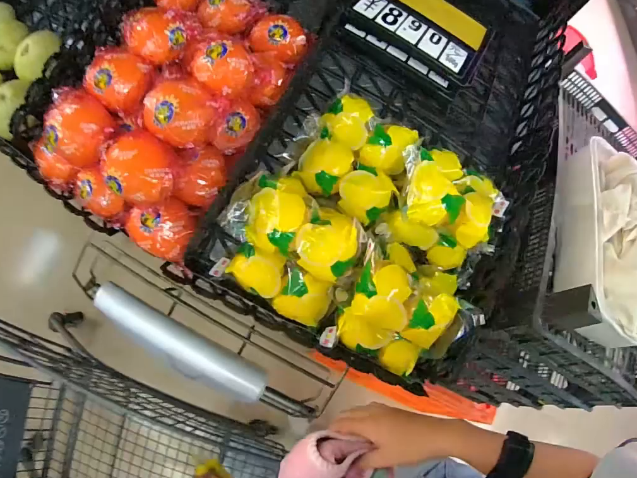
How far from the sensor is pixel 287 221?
414mm

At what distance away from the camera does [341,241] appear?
0.417m

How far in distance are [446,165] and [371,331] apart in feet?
0.781

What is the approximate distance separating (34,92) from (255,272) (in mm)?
375

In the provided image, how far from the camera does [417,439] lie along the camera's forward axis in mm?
339

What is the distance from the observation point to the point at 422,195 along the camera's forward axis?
17.48 inches

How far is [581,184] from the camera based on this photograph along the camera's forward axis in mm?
566

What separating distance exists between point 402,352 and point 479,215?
194 millimetres

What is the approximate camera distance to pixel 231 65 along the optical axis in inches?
15.64

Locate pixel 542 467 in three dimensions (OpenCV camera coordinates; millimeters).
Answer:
(229, 233, 296)

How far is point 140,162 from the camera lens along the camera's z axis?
1.214 feet

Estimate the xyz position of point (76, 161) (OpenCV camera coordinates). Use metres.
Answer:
(-0.279, -0.090, 0.380)

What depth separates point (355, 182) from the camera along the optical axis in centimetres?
46.8

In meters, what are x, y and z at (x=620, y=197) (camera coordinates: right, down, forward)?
(0.438, -0.061, 0.435)

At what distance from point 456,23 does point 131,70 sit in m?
0.480

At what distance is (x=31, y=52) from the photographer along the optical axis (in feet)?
1.343
